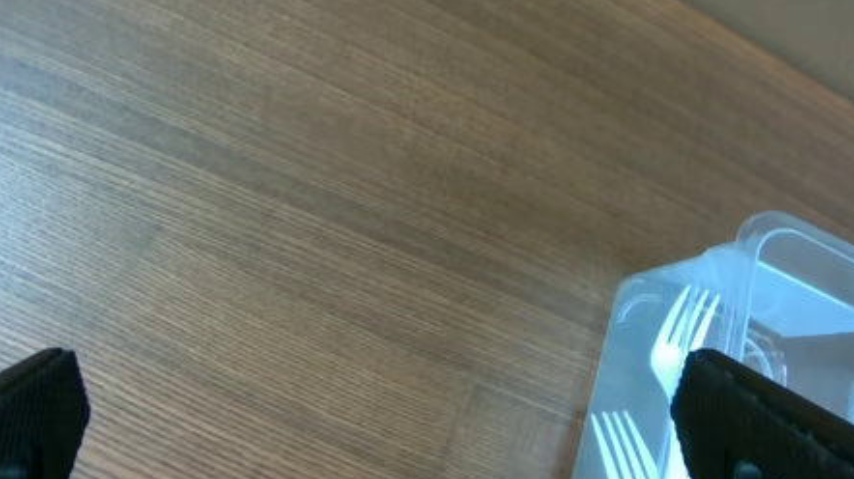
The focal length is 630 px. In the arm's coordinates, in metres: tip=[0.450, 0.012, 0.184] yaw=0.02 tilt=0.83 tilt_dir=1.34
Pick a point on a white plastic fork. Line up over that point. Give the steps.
White plastic fork: at (626, 458)
Spot straight below the gripper: (261, 379)
Offset right in the picture ≈ 0.181 m
Offset up in the picture ≈ -0.036 m
Picture right, in the arm's axes = (cos(yaw), sin(yaw)) = (cos(0.02), sin(0.02)) = (1.000, 0.020)
Picture up, in the arm's axes = (-sin(yaw), cos(yaw)) = (-0.020, 1.000)
Move = offset right · picture right + offset up · picture up = 0.181 · (1.000, 0.020) + (-0.036) · (-0.020, 1.000) = (0.182, -0.032) m
Goal = tip + move = (0.450, 0.012) + (0.182, -0.032) = (0.632, -0.020) m
Length of the move = √(0.182² + (-0.032)²) = 0.185 m
Already lined up (within 0.02 m)? 0.185 ≥ 0.02, so no
